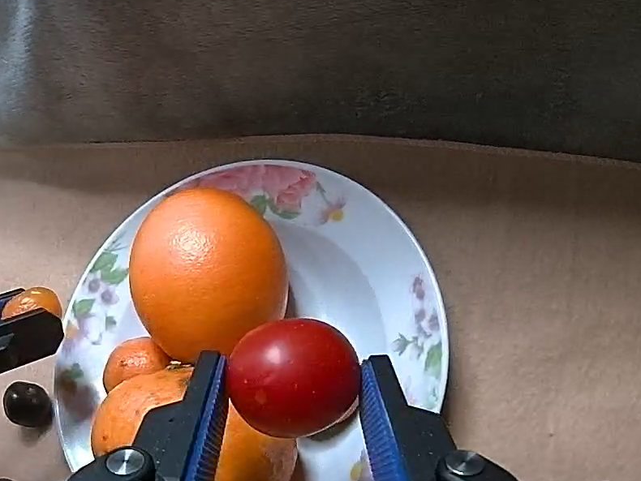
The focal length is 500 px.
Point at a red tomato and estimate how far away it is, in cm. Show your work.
Pixel: (291, 371)
Edge pixels: (226, 378), (359, 378)
Apparent span = 359 - 226 = 133 px
Actual span ≈ 3.0 cm
Distance = focal length × actual span / apparent span = 500 × 3.0 / 133 = 11.3 cm
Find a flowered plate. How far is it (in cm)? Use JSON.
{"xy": [359, 272], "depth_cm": 20.4}
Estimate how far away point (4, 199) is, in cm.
34.4
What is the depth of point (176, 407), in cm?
9.5
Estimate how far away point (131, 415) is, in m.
0.147
